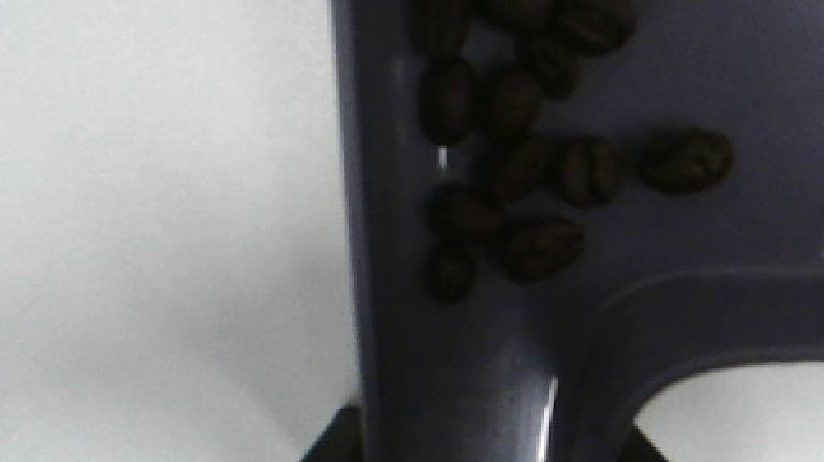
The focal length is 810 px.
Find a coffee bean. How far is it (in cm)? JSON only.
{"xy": [685, 161], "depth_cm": 12.0}
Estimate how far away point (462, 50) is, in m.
0.119
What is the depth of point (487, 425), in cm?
13.6
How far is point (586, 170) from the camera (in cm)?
12.1
